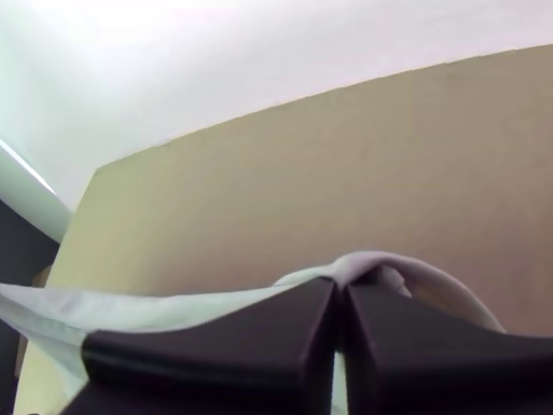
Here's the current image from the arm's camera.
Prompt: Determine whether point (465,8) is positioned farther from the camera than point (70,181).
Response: nope

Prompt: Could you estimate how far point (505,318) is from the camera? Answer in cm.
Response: 26.6

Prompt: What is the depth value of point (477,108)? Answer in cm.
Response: 39.8

